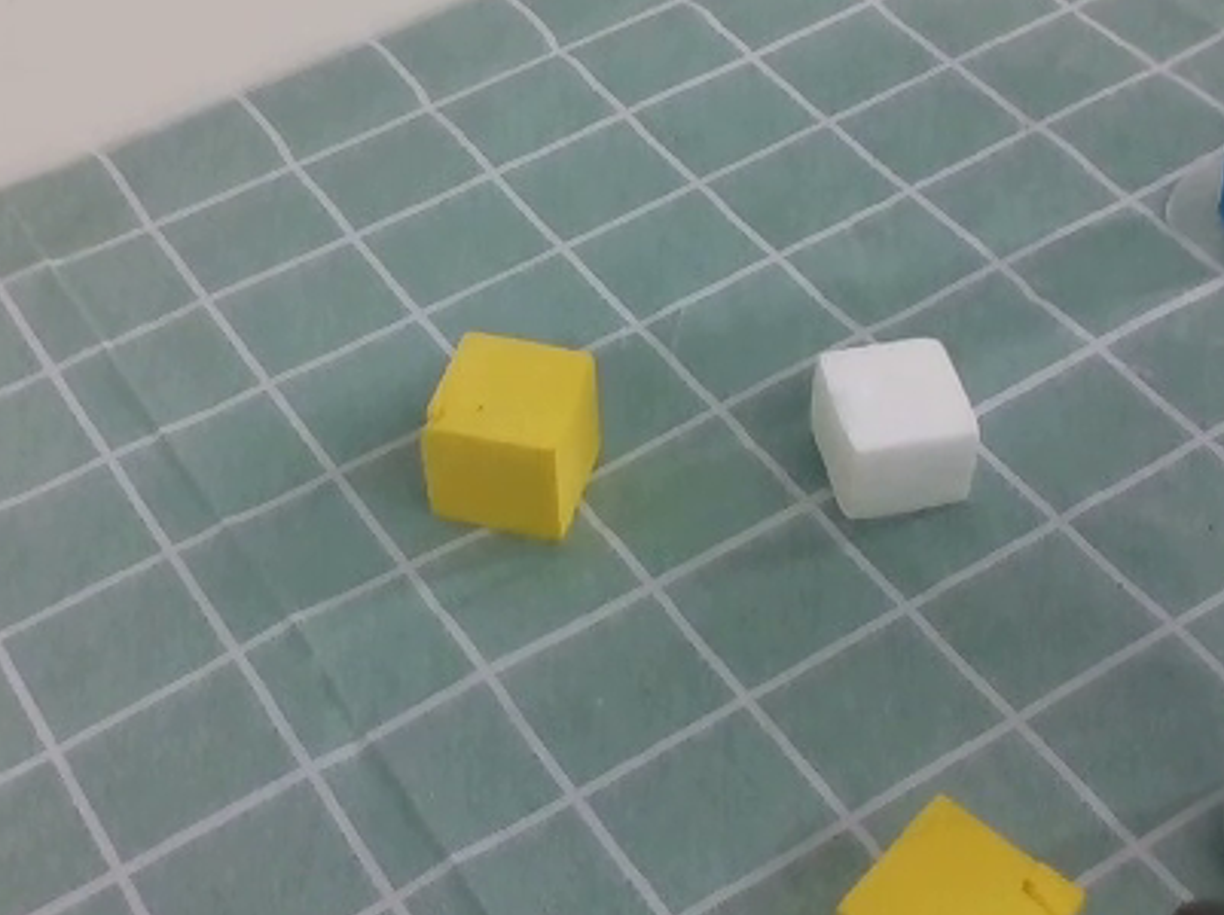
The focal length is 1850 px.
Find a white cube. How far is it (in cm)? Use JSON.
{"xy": [895, 425], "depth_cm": 46.0}
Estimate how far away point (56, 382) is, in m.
0.534
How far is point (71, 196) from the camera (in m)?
0.589
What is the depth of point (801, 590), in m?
0.469
